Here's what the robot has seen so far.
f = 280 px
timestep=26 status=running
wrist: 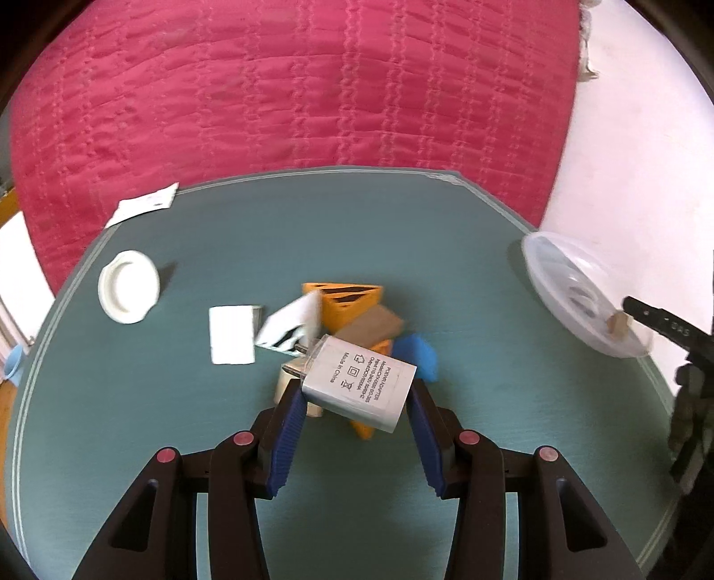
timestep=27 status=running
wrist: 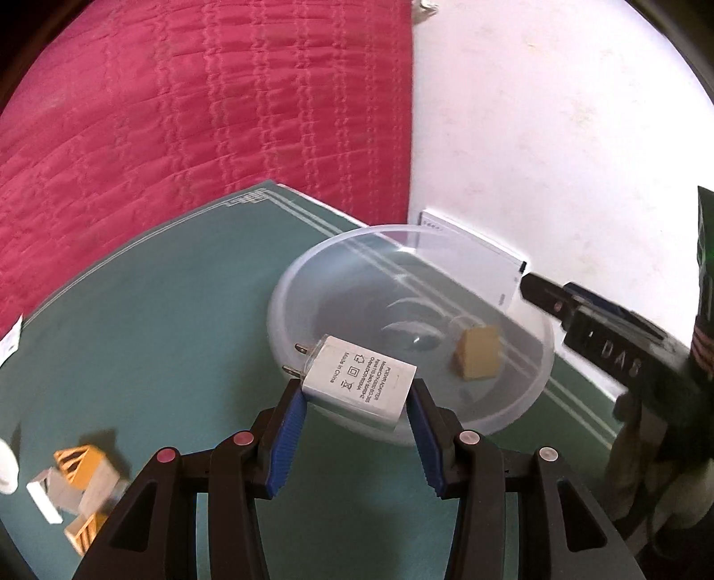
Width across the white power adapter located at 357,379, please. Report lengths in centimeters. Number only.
3
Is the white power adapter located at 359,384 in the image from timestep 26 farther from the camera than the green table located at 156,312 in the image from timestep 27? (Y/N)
N
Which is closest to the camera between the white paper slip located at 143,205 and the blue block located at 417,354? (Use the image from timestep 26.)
blue block
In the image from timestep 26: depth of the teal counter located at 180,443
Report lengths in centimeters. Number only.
13
